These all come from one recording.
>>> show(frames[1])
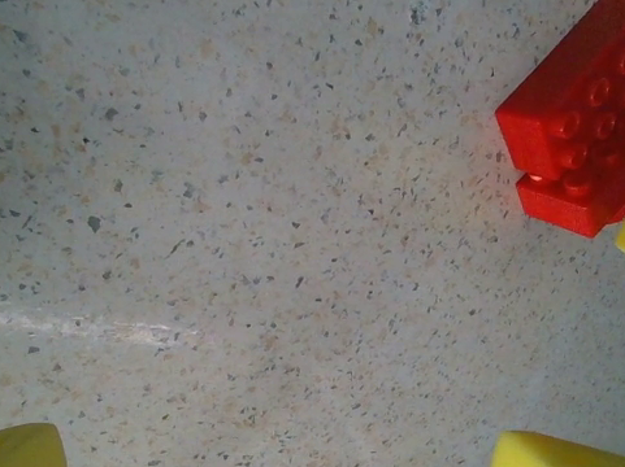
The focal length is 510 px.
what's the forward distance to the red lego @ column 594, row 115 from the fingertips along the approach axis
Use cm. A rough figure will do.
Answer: The gripper's remaining advance to be level with the red lego @ column 594, row 115 is 12 cm.
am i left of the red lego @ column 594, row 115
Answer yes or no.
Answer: yes
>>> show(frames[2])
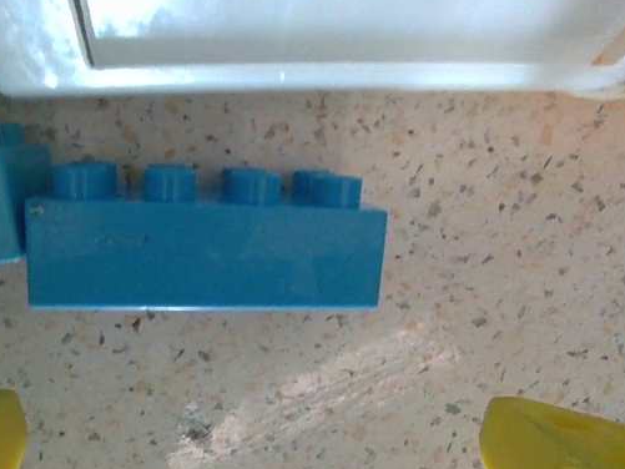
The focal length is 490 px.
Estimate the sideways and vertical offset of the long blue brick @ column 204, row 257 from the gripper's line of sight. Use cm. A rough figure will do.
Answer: For the TCP to aim directly at the long blue brick @ column 204, row 257, the required in-plane correction is 1 cm to the left and 3 cm up.
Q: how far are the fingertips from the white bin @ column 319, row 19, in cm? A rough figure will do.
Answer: Straight-line range from the fingertips to the white bin @ column 319, row 19: 7 cm.
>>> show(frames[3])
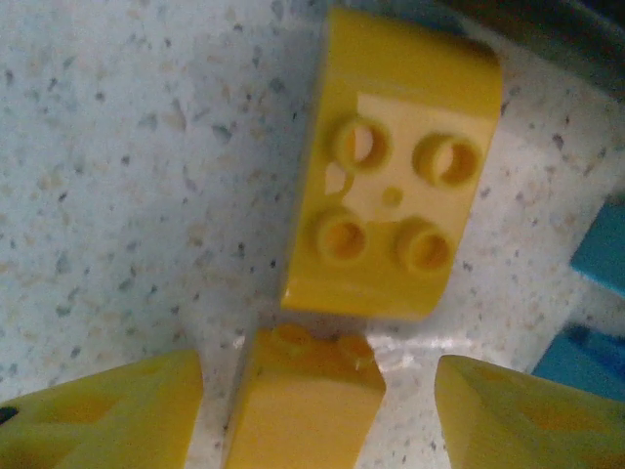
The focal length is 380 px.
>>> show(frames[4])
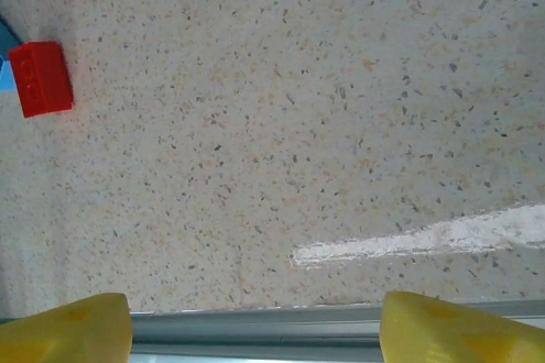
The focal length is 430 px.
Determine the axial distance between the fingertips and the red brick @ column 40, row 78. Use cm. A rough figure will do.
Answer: Counting only the direction the gripper points, the red brick @ column 40, row 78 is ahead of the jaw tips by 21 cm.
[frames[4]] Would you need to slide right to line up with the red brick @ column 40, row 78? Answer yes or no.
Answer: no
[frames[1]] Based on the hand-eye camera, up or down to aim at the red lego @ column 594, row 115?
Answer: The gripper, to aim squarely at the red lego @ column 594, row 115, must move in the image up.
